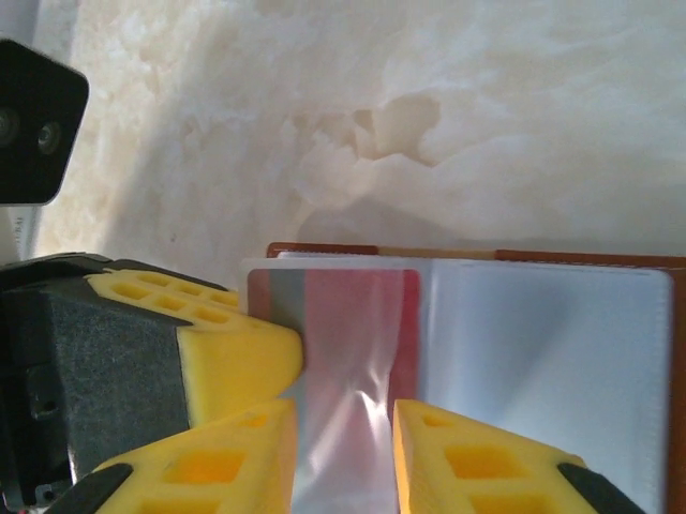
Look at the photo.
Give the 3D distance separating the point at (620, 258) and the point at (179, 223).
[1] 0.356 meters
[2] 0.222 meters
[2] 0.222 meters
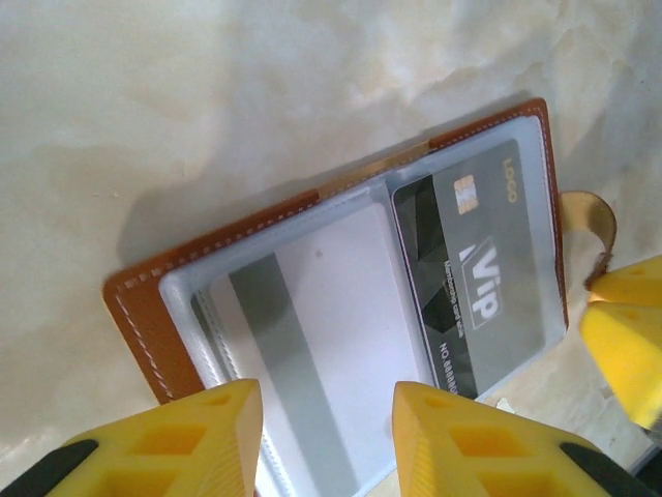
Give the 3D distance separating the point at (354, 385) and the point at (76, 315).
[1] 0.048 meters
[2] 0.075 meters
[2] 0.075 meters
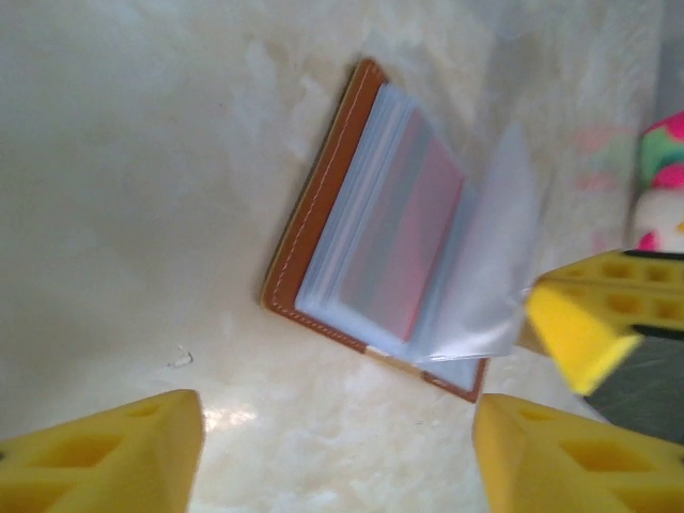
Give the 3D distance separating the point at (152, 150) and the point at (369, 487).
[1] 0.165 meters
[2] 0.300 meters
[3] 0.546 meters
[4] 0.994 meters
[1] 0.165 meters
